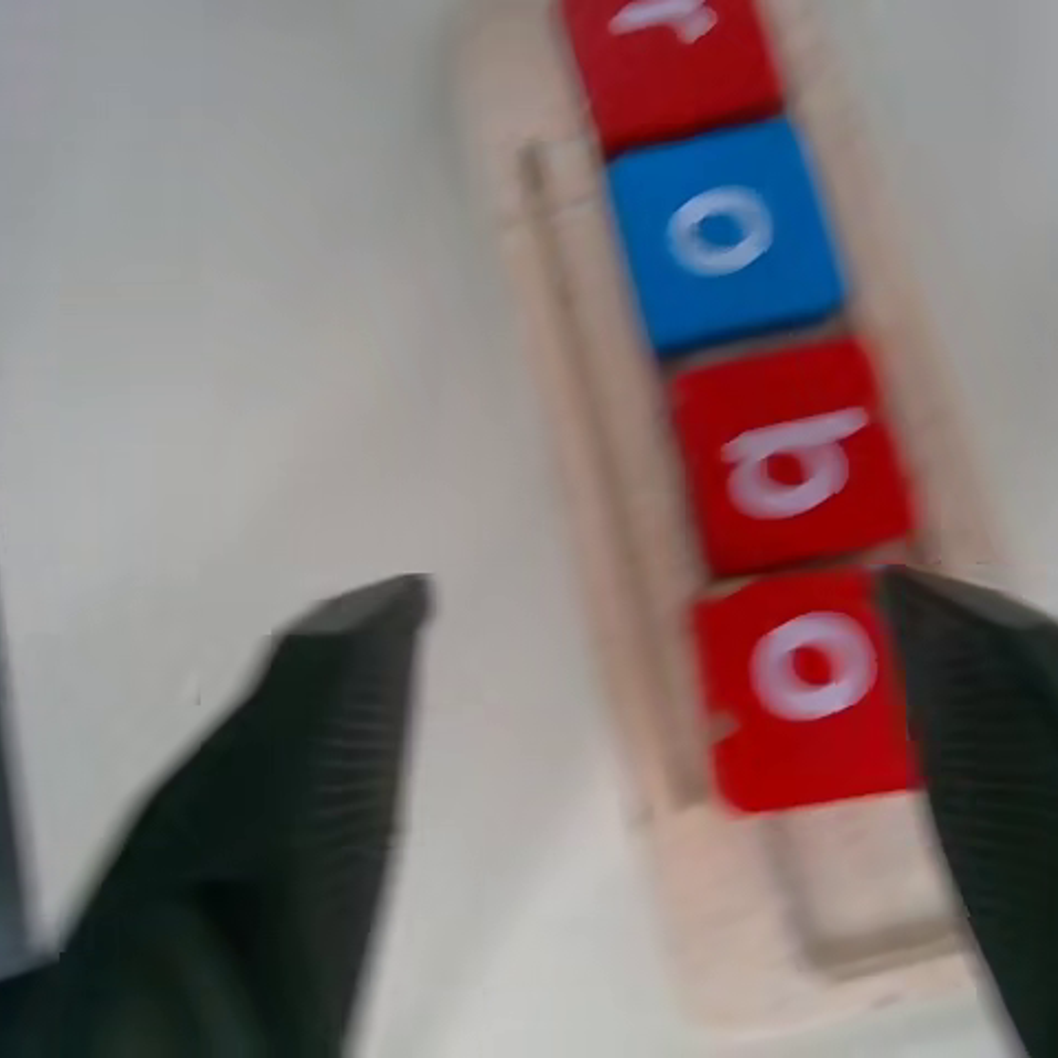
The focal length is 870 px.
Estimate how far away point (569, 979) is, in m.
0.122
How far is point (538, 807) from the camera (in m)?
0.125
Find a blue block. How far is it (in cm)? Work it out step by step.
Position in the image: (724, 232)
Endpoints: (629, 262), (820, 209)
Size in pixels = √((820 - 629)² + (262 - 209)²) = 198 px
Real size ≈ 2.9 cm
Distance from the camera = focal length · real size / size in pixels = 870 · 2.9 / 198 = 12.7 cm
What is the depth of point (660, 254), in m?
0.126
